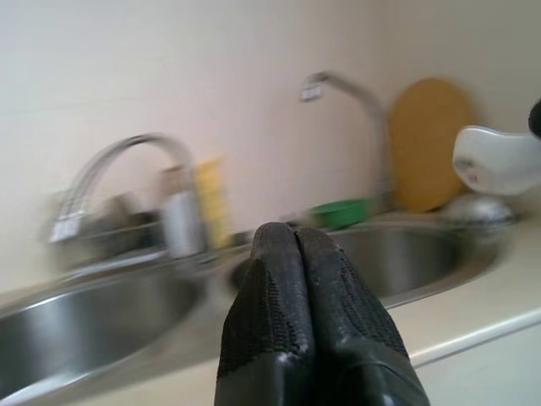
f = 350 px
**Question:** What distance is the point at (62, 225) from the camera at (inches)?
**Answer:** 18.4 inches

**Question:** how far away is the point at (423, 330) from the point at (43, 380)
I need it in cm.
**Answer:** 57.0 centimeters

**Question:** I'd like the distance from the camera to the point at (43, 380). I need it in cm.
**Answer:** 52.6 centimeters

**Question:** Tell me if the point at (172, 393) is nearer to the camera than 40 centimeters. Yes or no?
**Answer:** yes

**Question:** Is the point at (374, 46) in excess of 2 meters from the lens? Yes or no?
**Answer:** no

